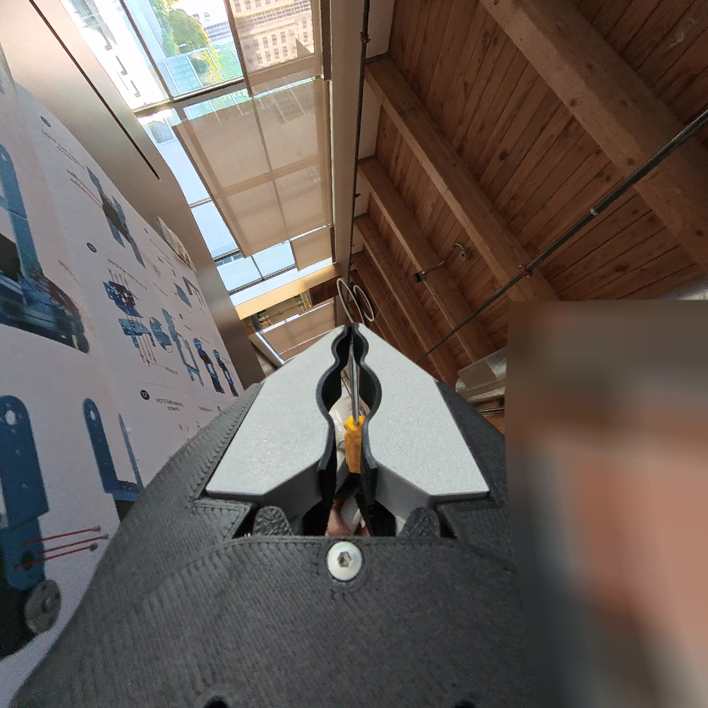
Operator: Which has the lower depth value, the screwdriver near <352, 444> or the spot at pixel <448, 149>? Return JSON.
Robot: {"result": "screwdriver near <352, 444>"}
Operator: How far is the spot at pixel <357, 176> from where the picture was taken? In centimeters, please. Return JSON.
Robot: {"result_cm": 456.3}
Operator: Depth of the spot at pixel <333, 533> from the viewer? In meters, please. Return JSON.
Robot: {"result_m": 0.279}
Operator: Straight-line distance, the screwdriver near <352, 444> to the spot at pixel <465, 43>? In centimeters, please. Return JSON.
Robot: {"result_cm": 341.9}
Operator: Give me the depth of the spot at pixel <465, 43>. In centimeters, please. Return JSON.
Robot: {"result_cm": 235.2}
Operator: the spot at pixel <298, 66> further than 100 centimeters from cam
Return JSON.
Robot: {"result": true}
